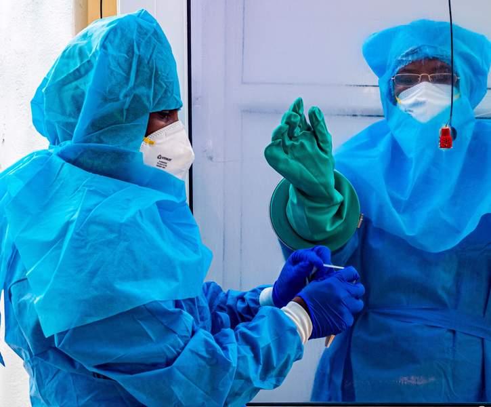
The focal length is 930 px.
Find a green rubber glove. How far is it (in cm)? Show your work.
Position in the image: (307, 172)
Edge pixels: (294, 102), (322, 239)
Size in pixels = √((322 − 294)² + (239 − 102)²) = 140 px
Physical size ≈ 26.3 cm
Distance = focal length × physical size ÷ size in pixels = 930 × 26.3 ÷ 140 = 174.7 cm
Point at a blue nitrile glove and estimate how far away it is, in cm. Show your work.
Position in the image: (333, 302)
Edge pixels: (311, 338), (354, 268)
Size in pixels = √((354 − 311)² + (338 − 268)²) = 82 px
Physical size ≈ 14.2 cm
Distance = focal length × physical size ÷ size in pixels = 930 × 14.2 ÷ 82 = 161.0 cm
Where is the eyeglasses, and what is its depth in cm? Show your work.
Position in the image: (418, 79)
Edge pixels: (391, 79), (458, 78)
Size in pixels = √((458 − 391)² + (79 − 78)²) = 67 px
Physical size ≈ 13.8 cm
Distance = focal length × physical size ÷ size in pixels = 930 × 13.8 ÷ 67 = 191.6 cm
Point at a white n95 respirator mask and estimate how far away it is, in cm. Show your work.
Position in the image: (168, 150)
Edge pixels: (149, 134), (189, 168)
Size in pixels = √((189 − 149)² + (168 − 134)²) = 52 px
Physical size ≈ 9.0 cm
Distance = focal length × physical size ÷ size in pixels = 930 × 9.0 ÷ 52 = 161.0 cm
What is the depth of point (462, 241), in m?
1.894
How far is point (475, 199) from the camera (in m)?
1.904
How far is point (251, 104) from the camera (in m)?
1.957
